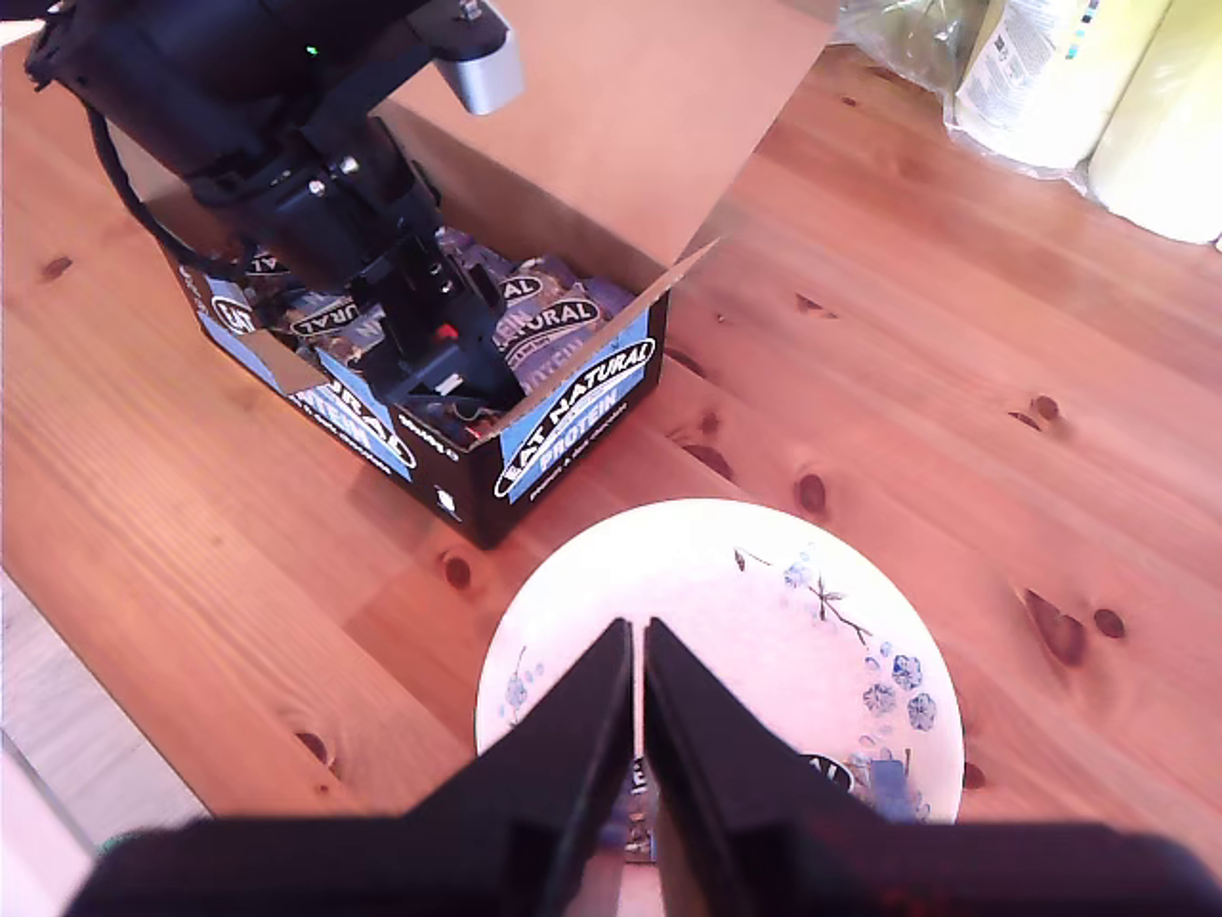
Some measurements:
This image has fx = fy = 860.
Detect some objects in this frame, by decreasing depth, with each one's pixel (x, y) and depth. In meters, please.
1. paper towel roll: [1043, 81], 0.546 m
2. paper towel roll: [1158, 163], 0.544 m
3. purple snack bar: [548, 264], 0.459 m
4. white floral plate: [797, 623], 0.396 m
5. black cardboard box: [482, 490], 0.379 m
6. purple snack bar: [888, 782], 0.345 m

